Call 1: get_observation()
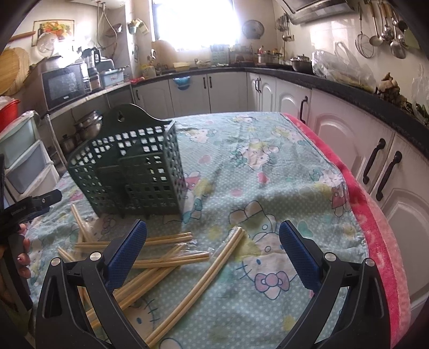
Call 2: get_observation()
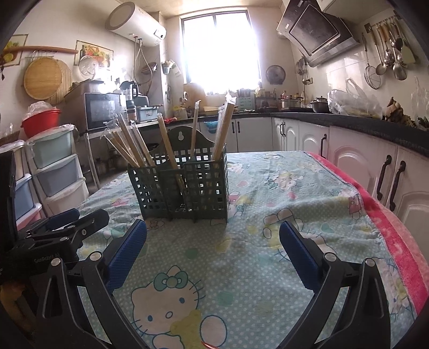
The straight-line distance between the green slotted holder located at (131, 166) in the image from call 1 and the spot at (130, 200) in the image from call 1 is 7.0 cm.
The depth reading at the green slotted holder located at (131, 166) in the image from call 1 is 18.3 cm.
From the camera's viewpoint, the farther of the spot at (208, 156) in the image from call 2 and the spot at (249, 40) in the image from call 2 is the spot at (249, 40) in the image from call 2.
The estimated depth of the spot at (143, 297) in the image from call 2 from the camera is 14.2 cm.
